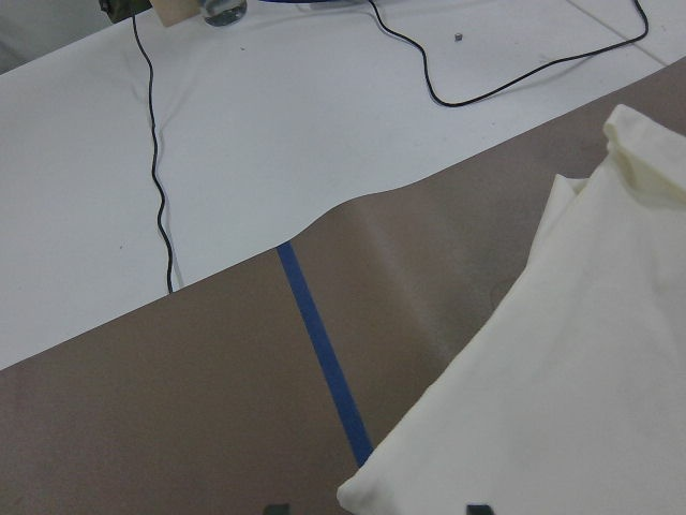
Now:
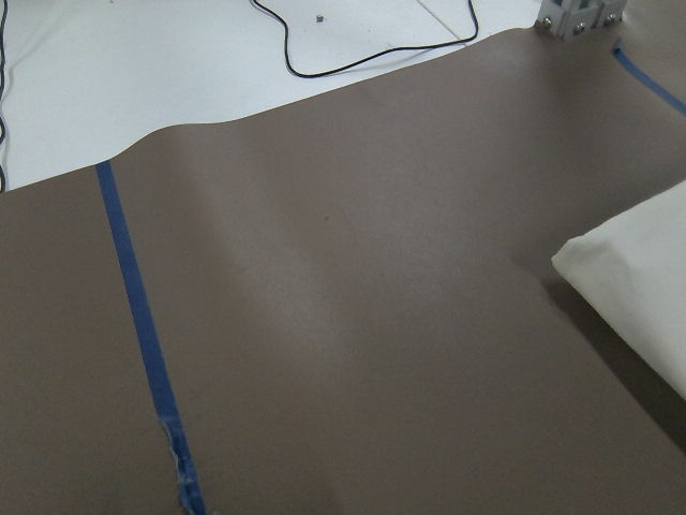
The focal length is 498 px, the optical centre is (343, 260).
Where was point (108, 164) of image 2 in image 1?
[289, 246]
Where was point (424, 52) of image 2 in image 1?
[586, 60]
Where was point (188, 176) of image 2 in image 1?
[374, 255]
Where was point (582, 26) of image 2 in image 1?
out of view
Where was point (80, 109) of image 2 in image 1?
[231, 167]
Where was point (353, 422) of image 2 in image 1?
out of view
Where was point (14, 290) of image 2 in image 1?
[219, 396]
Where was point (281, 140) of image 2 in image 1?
[469, 203]
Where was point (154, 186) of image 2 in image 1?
[341, 269]
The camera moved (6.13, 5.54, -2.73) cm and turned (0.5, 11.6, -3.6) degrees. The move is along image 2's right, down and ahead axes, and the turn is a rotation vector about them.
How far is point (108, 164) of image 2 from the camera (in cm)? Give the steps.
In image 1: (289, 246)
Lens distortion: small
Without the rotation = (289, 246) rotated by (-0.5, -11.6, 3.6) degrees = (184, 243)
Shift in y = 243 - 164 = 79 px
Pixels from centre = 243 - 260 = -17 px
Depth = (focal length × move down - pixels from centre × move ahead) / shift = (498 × 5.54 - (-17) × (-2.73)) / 79 = (2758.92 - 46.41) / 79 = 2712.51 / 79 = 34.3 cm
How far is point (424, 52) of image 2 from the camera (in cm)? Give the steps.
In image 1: (586, 60)
Lens distortion: small
Without the rotation = (586, 60) rotated by (-0.5, -11.6, 3.6) degrees = (481, 91)
Shift in x = 481 - 424 = 57 px
Pixels from centre = 481 - 343 = 138 px
Depth = (focal length × move right - pixels from centre × move ahead) / shift = (498 × 6.13 - 138 × (-2.73)) / 57 = (3052.74 - (-376.74)) / 57 = 3429.48 / 57 = 60.2 cm
